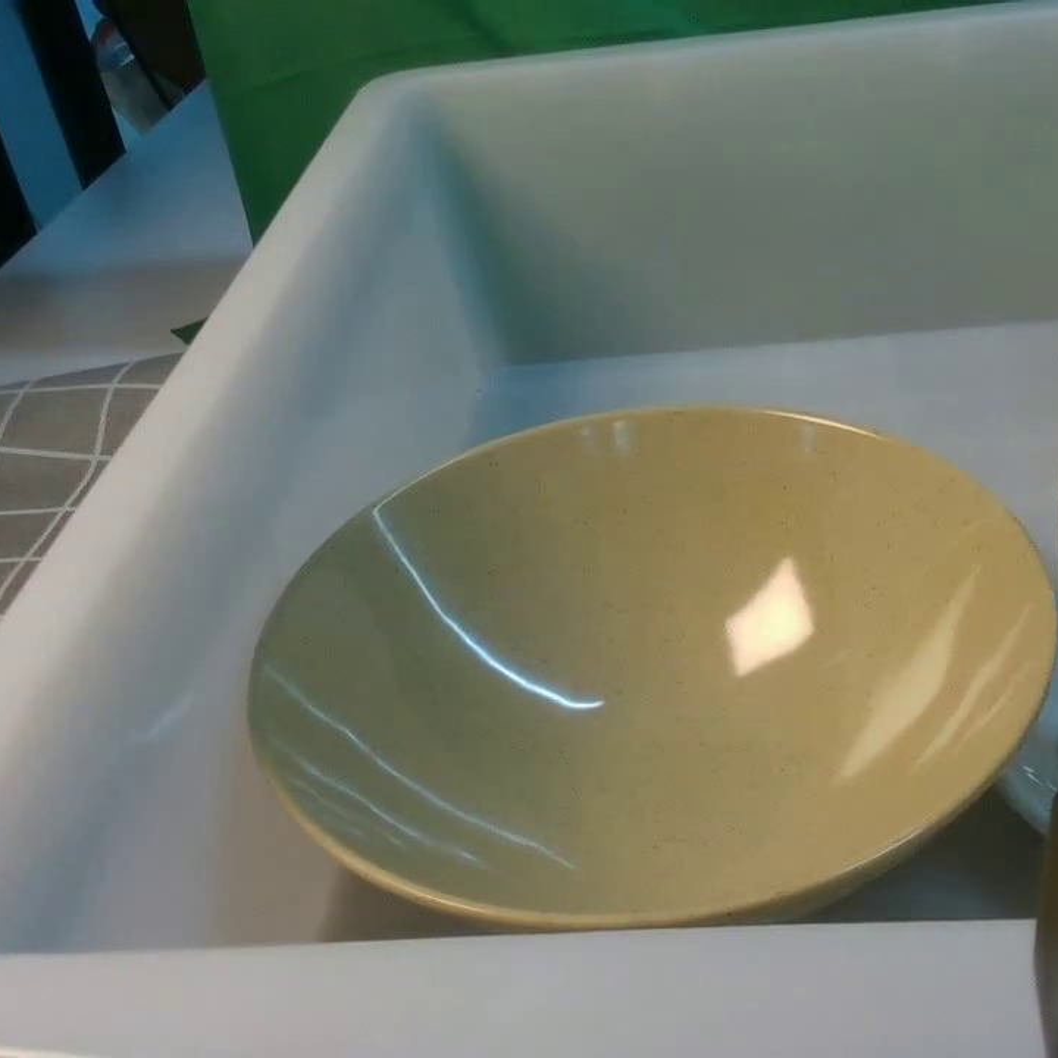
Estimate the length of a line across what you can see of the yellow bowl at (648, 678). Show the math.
Actual size: about 21.2 cm
Opposite edges: (250, 692), (1053, 642)
Size in pixels = sqrt((1053 - 250)^2 + (692 - 642)^2) = 805 px
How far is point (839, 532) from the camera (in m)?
0.440
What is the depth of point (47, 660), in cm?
29.1
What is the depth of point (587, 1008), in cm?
20.8
